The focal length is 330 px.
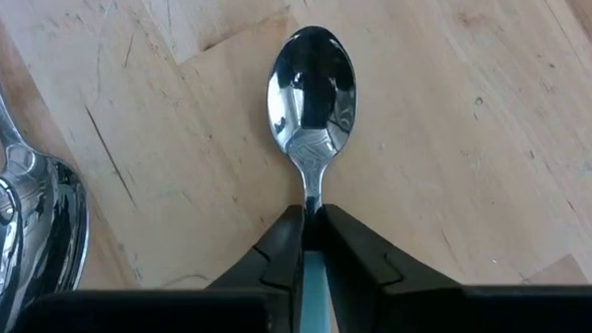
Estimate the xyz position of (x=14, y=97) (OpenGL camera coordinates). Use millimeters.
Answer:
(-97, 24, -109)

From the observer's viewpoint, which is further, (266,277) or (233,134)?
(233,134)

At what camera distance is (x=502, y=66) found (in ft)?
0.373

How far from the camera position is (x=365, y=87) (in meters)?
0.112

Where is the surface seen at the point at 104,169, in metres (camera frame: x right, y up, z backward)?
(-0.065, -0.001, -0.109)

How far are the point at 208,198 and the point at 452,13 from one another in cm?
10.5

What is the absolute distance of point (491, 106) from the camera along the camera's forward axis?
11.3 cm

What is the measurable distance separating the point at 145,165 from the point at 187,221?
2.4 cm

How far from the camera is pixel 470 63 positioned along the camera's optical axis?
0.373ft

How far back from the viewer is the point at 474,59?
114mm

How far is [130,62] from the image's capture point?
111 mm

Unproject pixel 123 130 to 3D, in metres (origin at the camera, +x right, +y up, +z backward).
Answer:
(-0.059, 0.012, -0.110)

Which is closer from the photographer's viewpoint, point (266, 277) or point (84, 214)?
point (266, 277)

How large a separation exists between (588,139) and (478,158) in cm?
3.8

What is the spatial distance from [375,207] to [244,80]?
6.1 cm

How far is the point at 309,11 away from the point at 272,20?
13mm

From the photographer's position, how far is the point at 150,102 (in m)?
0.110

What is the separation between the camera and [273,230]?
0.085 m

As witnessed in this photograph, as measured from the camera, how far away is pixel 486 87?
0.372 ft

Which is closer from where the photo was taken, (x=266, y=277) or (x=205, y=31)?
(x=266, y=277)

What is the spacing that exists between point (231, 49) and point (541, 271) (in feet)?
0.424
